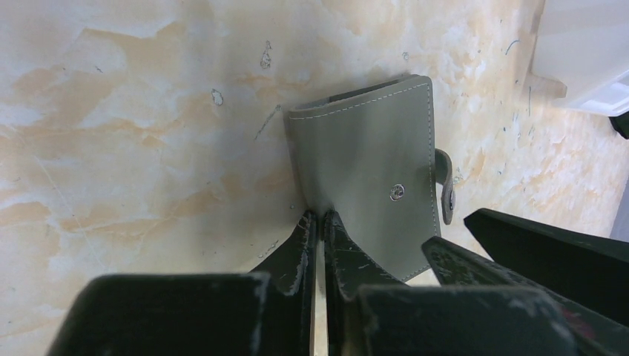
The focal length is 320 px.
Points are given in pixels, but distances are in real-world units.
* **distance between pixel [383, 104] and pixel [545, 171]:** 245 mm
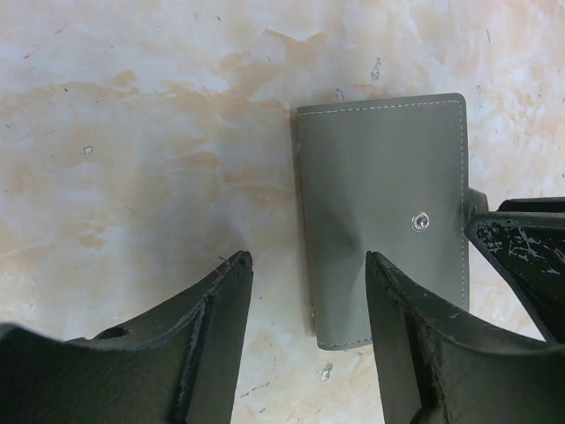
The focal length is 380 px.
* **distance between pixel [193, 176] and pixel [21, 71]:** 58 mm
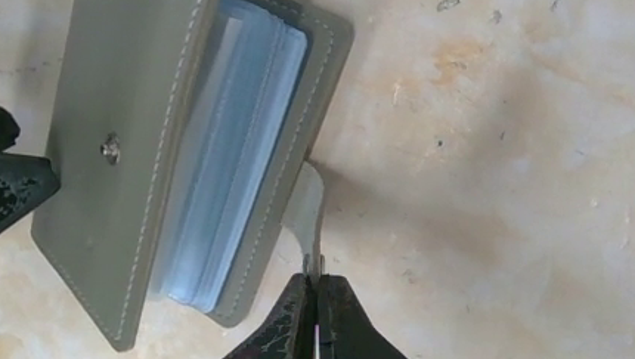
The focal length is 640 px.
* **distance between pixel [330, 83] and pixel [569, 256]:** 81 mm
